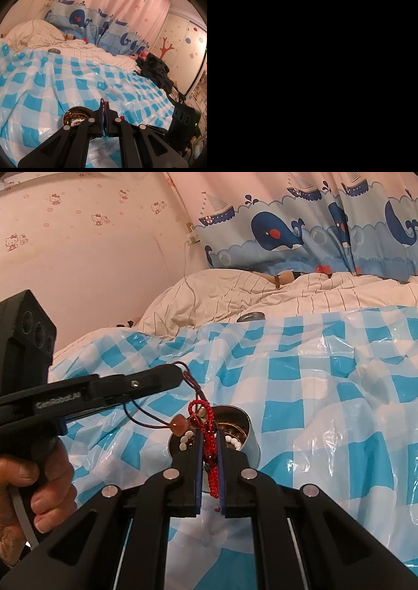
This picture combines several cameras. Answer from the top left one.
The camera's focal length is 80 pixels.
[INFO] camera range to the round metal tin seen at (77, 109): 202mm.
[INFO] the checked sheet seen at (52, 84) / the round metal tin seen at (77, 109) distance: 143mm.
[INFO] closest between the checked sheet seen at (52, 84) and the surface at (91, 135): The surface at (91, 135).
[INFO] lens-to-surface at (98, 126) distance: 74mm.
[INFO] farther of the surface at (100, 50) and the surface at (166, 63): The surface at (166, 63).
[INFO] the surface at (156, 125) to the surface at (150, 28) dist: 1533mm.
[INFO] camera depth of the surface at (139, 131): 60mm.
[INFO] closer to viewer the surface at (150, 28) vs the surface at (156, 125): The surface at (156, 125).
